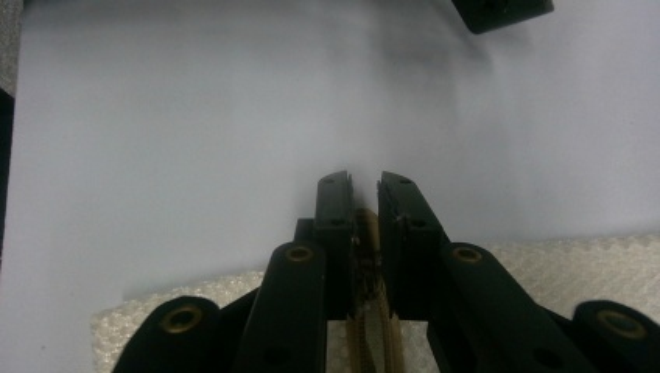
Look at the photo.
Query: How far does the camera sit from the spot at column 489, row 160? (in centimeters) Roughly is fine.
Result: 12 cm
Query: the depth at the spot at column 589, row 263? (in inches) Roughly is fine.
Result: 4 in
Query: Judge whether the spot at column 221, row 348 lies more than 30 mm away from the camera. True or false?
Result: True
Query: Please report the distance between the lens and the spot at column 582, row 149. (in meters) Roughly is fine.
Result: 0.12 m
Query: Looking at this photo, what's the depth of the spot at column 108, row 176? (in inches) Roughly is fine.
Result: 5 in
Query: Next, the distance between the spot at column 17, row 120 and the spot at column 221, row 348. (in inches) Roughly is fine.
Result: 5 in
